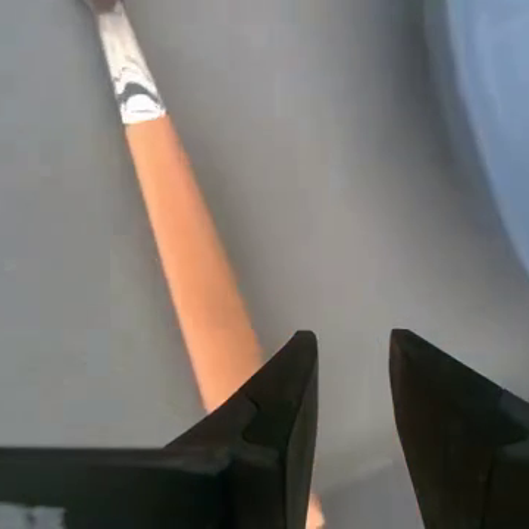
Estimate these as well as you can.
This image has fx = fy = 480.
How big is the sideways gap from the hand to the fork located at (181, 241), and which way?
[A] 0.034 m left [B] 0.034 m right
A
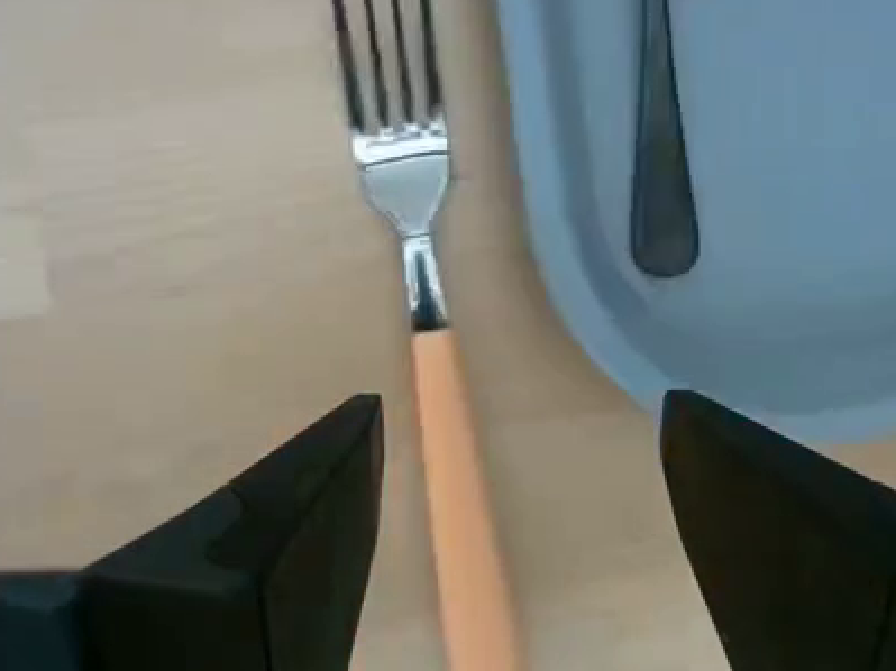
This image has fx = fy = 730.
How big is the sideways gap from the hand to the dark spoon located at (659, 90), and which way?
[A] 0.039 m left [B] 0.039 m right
B
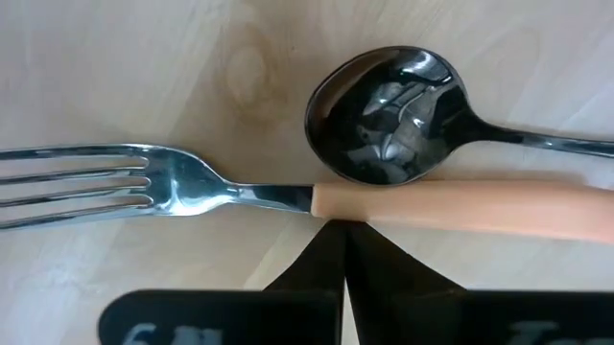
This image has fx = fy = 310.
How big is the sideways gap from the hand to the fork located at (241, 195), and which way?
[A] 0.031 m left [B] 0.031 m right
A
